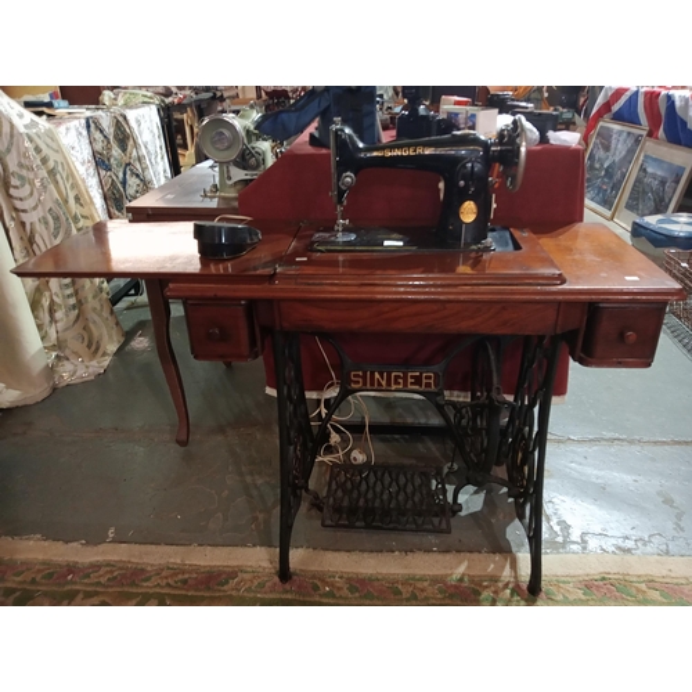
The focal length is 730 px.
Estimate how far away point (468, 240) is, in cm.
141.2
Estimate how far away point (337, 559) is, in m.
1.643
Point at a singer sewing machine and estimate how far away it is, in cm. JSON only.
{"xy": [457, 176], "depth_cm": 138.3}
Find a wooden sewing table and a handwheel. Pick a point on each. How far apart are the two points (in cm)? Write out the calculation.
Wooden sewing table: at (396, 299), depth ≈ 128.3 cm
Handwheel: at (519, 155), depth ≈ 133.4 cm
Offset in the image plane ≈ 34.9 cm
Depth offset = 133.4 - 128.3 = 5.1 cm
Total distance = √(offset in the image plane² + depth offset²) = √(34.9² + 5.1²) = 35.3 cm
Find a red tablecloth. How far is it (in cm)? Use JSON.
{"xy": [415, 209], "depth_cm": 165.7}
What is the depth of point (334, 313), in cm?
133.2
